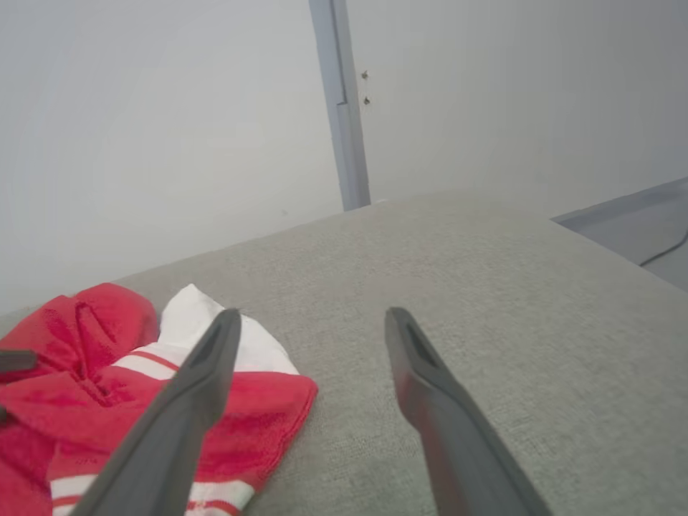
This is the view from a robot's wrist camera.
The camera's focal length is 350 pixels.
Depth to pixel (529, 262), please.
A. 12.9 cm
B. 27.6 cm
B
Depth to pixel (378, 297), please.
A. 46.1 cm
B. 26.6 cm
B
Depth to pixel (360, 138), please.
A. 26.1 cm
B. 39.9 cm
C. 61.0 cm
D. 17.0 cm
C
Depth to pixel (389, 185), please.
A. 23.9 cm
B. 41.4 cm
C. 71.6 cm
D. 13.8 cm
C
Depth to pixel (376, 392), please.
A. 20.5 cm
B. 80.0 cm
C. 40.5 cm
A
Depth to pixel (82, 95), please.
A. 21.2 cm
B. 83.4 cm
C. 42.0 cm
C
